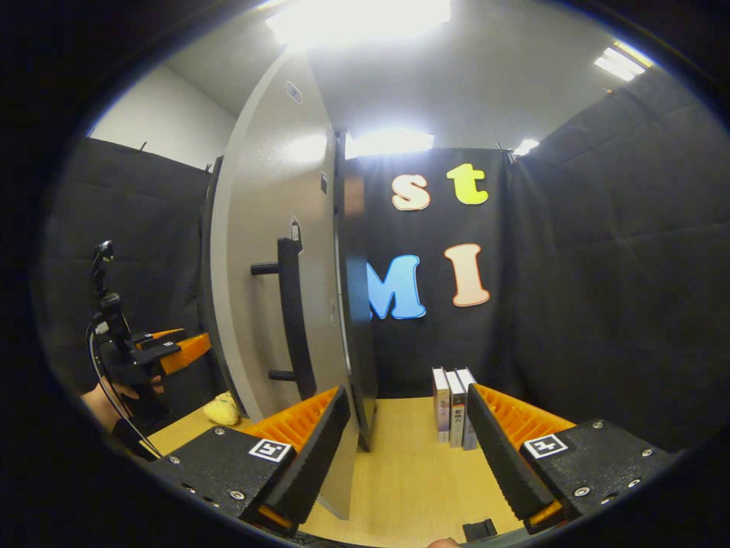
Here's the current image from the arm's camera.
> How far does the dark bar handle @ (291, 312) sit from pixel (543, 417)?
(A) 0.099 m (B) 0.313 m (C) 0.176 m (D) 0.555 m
C
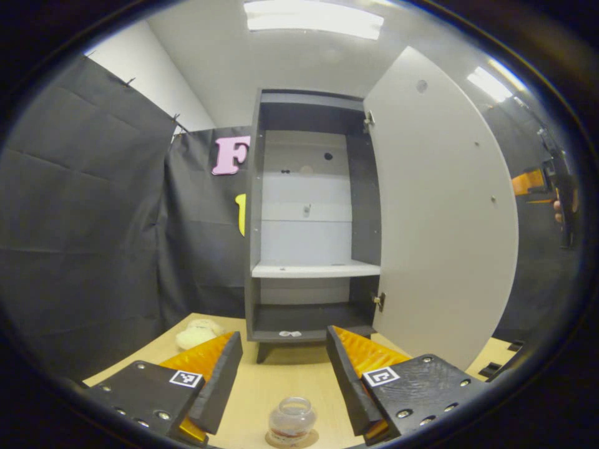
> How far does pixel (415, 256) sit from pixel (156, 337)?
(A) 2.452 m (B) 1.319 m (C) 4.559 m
B
